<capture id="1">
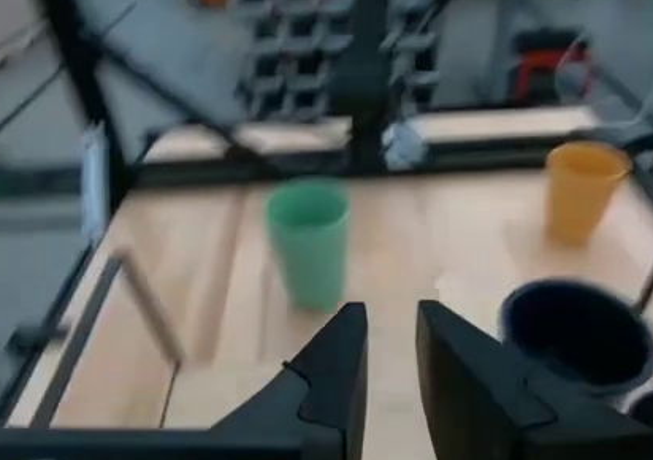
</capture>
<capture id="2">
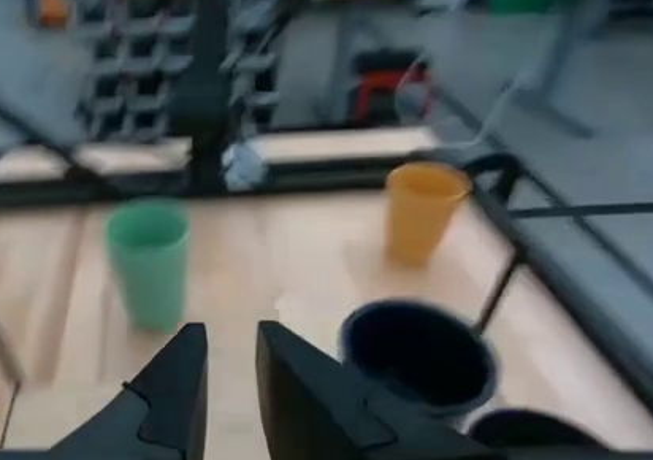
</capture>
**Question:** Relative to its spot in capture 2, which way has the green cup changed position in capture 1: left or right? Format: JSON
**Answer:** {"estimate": "right"}

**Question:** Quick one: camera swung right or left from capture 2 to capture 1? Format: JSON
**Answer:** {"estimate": "left"}

